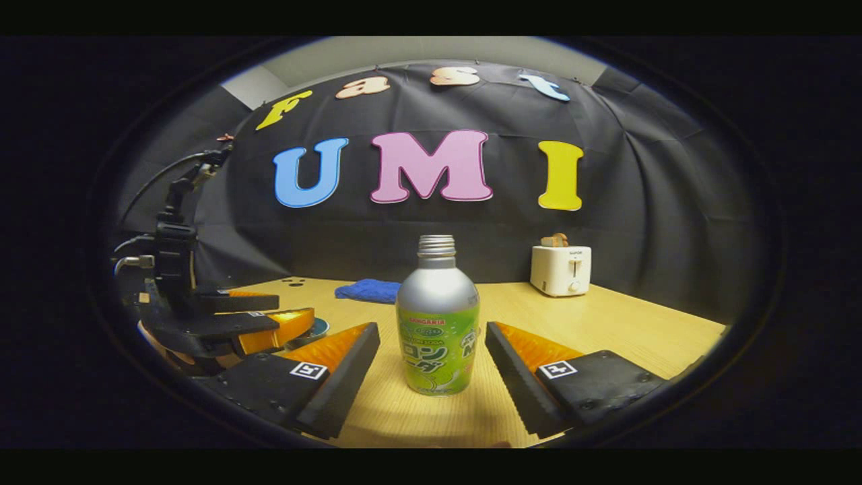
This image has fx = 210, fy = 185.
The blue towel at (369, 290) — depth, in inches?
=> 22.1 in
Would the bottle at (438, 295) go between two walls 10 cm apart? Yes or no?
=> Yes
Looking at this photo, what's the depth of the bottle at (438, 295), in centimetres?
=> 14.4 cm
